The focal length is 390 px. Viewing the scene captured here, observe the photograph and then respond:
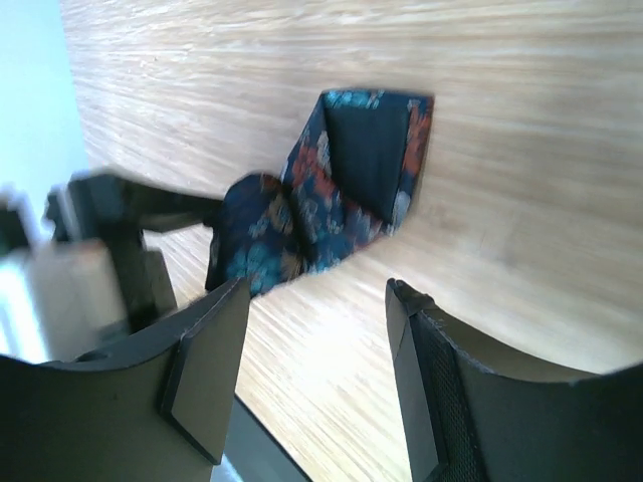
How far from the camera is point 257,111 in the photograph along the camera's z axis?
0.26 m

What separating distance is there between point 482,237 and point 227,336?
10.8 cm

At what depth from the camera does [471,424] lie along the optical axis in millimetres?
68

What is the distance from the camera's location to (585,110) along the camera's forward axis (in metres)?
0.12

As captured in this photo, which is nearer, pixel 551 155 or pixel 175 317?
pixel 175 317

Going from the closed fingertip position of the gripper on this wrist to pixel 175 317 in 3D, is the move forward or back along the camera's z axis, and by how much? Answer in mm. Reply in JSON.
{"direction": "back", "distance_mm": 51}

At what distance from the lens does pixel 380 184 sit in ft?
0.61

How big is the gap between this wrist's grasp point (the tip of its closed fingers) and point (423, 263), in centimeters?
6.2

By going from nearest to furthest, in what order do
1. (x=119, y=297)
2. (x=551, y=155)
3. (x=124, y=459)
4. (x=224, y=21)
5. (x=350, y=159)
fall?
(x=124, y=459), (x=551, y=155), (x=119, y=297), (x=350, y=159), (x=224, y=21)

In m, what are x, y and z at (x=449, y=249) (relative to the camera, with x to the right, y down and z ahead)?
(0.056, 0.004, 0.174)

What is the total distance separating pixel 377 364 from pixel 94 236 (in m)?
0.16

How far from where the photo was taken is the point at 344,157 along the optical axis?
20.0 cm

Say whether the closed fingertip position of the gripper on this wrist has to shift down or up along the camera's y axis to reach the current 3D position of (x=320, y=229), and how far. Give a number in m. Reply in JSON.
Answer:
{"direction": "up", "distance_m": 0.024}

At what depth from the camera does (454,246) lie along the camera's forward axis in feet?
0.56

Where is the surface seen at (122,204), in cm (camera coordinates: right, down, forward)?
(-8.2, -1.5, 16.0)

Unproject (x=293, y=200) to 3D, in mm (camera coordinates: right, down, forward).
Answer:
(-16, -23, 222)

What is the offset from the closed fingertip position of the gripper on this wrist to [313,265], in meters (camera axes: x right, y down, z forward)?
(-0.002, -0.004, 0.076)

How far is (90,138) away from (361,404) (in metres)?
0.59

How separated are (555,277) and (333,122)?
4.84 inches

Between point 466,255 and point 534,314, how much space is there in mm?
35

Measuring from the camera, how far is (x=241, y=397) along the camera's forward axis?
15.20 inches

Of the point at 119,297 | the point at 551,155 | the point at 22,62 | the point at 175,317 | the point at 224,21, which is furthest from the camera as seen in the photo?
the point at 22,62

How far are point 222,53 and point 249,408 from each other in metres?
0.31

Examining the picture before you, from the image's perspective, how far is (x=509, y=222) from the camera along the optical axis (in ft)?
0.49

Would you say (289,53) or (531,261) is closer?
(531,261)

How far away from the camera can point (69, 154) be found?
685 millimetres
